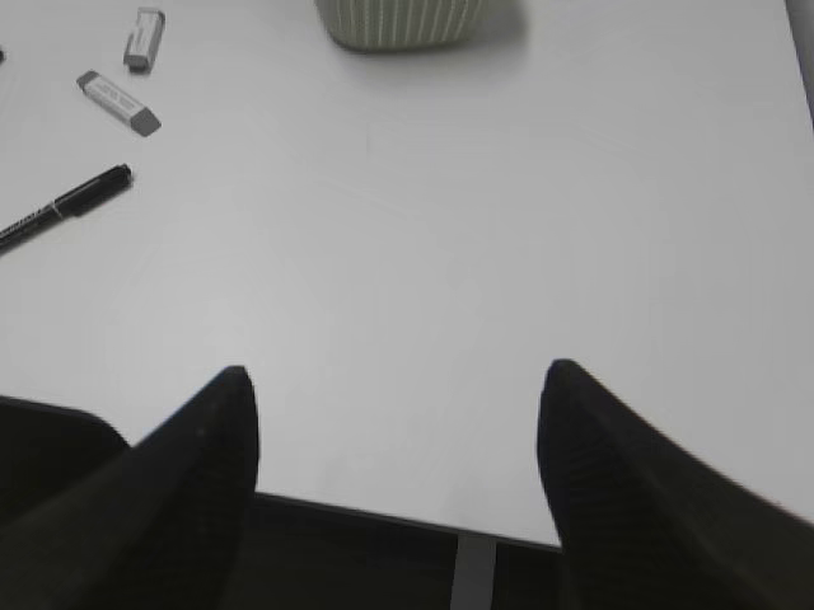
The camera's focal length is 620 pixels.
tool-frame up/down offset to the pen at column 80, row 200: down: 0.039 metres
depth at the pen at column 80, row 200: 0.381 metres
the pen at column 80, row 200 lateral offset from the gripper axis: left: 0.190 metres
